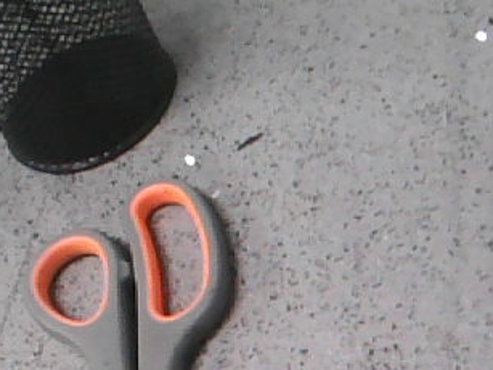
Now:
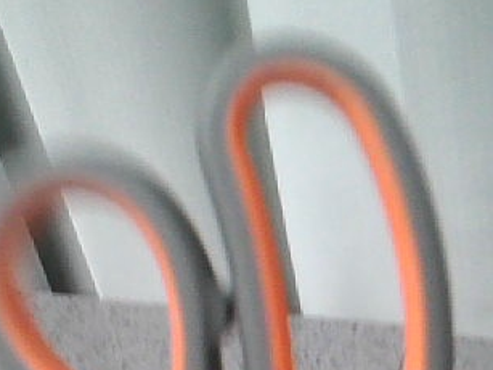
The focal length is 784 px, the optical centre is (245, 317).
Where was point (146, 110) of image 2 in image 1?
out of view
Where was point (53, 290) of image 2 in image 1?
out of view
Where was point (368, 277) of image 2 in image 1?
out of view
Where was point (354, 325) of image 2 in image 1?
out of view
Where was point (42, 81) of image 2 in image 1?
out of view
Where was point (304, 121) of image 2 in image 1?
out of view
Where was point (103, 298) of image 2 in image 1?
out of view
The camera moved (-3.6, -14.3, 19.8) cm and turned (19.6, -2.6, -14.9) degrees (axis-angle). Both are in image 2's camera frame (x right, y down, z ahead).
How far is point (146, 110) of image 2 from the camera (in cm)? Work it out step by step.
In image 1: out of view, so can't triangulate
Estimated depth ≈ 36.4 cm
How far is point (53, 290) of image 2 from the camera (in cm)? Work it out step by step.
In image 1: out of view, so can't triangulate
Estimated depth ≈ 46.8 cm
